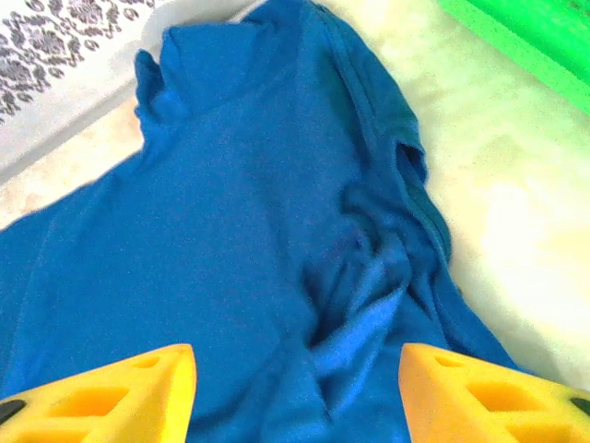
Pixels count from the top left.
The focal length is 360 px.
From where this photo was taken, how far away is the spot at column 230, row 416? around 25.7 centimetres
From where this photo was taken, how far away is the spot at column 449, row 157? around 23.2 centimetres
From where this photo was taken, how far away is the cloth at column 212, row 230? around 29.6 centimetres
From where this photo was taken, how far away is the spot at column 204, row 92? around 32.7 centimetres
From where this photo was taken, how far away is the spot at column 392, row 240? around 22.4 centimetres
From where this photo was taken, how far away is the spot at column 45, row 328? around 35.7 centimetres
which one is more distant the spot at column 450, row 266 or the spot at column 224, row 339 the spot at column 224, row 339
